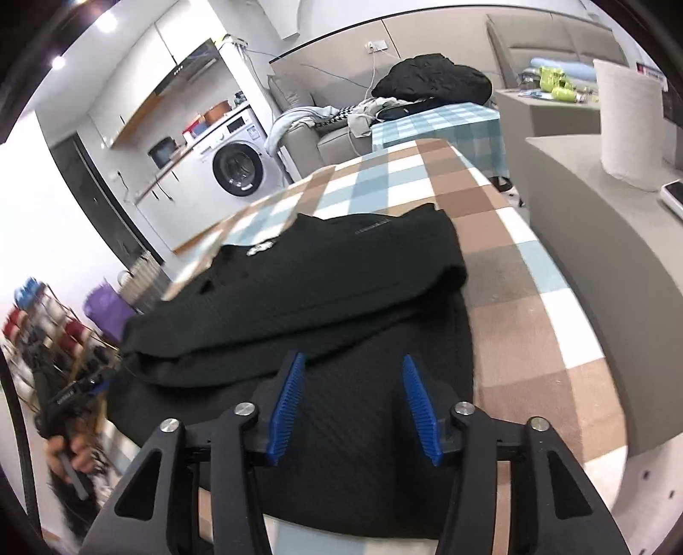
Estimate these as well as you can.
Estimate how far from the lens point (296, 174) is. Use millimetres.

Its depth is about 1961mm.

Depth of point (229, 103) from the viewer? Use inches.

Close to 69.8in.

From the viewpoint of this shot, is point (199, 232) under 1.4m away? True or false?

False.

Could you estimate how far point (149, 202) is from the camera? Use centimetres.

Close to 237.5cm.

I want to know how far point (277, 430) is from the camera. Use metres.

That's 0.073m.

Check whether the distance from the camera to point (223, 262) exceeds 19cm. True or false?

True.

